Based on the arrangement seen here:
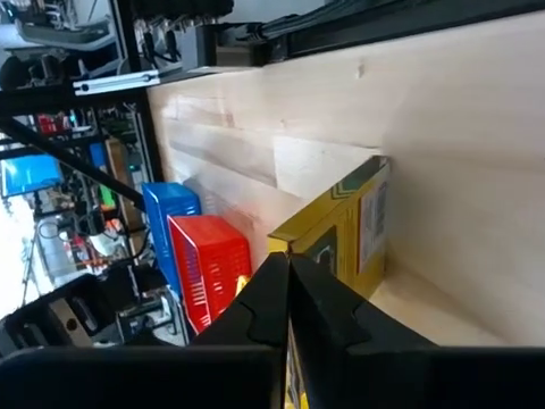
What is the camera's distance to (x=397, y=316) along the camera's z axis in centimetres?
22.0

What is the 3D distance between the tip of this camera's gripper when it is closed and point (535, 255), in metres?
0.098

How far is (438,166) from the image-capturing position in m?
0.170

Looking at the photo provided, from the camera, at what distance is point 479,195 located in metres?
0.155

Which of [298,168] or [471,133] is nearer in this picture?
[471,133]

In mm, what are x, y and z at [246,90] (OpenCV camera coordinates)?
(-23, -102, 328)

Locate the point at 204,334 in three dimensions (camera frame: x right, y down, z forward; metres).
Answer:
(-0.011, 0.022, 0.061)

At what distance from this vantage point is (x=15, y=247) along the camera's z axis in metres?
3.780

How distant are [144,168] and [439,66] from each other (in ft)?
2.165

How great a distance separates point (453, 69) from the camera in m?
0.153

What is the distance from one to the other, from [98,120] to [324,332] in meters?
1.997

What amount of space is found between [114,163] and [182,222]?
148.6 cm

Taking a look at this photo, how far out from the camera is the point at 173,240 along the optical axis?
46.5 cm

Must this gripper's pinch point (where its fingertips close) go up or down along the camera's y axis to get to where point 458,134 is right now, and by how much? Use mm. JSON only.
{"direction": "up", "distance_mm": 50}

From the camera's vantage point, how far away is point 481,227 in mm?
158

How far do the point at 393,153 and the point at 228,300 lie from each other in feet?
0.834

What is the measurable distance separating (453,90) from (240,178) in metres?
0.262

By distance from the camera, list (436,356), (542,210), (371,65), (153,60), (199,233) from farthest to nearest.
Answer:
(153,60)
(199,233)
(371,65)
(542,210)
(436,356)

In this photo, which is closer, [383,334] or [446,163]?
[383,334]

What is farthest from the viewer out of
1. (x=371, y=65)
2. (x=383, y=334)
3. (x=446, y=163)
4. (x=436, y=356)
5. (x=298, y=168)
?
(x=298, y=168)

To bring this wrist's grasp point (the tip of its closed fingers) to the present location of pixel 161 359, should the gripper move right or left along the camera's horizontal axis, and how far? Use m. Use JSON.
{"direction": "left", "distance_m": 0.017}

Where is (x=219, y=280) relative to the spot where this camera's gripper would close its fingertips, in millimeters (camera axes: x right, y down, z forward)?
(-62, 58, 267)

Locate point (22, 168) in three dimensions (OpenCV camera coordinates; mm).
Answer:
(-2176, -310, 3108)

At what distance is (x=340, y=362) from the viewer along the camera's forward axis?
6.4 cm

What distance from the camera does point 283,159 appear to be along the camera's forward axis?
0.984 ft

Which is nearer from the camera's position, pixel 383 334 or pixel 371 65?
pixel 383 334

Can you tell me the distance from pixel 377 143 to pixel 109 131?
1877 millimetres
